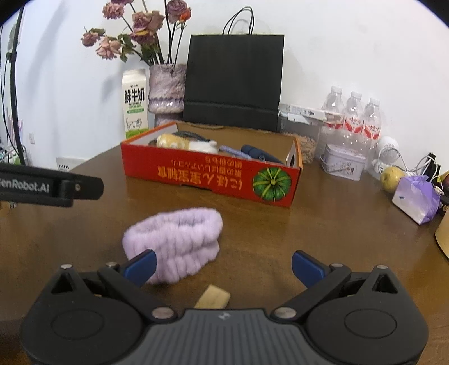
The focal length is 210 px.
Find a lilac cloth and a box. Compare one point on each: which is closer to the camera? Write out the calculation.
Lilac cloth: at (183, 238), depth ≈ 17.9 cm
Box: at (270, 183), depth ≈ 30.7 cm
Comparison: 17.9 < 30.7
Closer: lilac cloth
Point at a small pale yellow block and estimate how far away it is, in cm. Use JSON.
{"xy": [214, 298], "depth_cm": 16.9}
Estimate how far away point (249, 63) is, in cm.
41.5
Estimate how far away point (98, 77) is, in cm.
63.7
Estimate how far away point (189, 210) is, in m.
0.214
